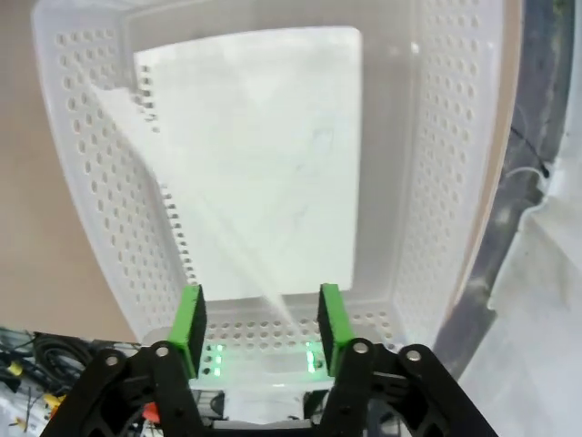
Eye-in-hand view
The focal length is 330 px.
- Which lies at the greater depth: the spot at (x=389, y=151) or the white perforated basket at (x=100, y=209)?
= spot at (x=389, y=151)
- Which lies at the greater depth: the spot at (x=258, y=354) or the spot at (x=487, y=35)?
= spot at (x=258, y=354)
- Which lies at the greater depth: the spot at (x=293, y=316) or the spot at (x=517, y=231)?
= spot at (x=517, y=231)
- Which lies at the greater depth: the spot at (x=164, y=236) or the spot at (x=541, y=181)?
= spot at (x=541, y=181)
